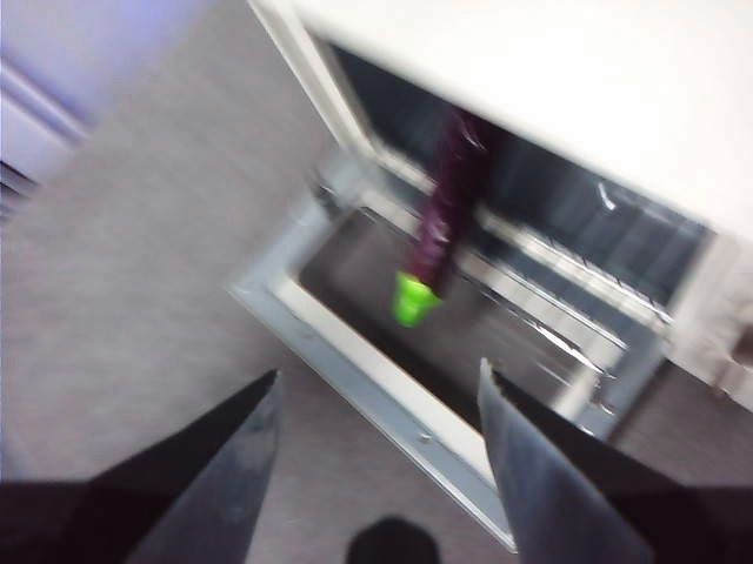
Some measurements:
Hey, is the hand aimed at the eggplant seen at (442, 217) to within about 0.026 m? Return a boolean.
Answer:
False
Given the gripper's current pointing direction, how far ahead of the fingertips is the eggplant seen at (442, 217)? Tell me briefly.
Answer:
Approx. 0.218 m.
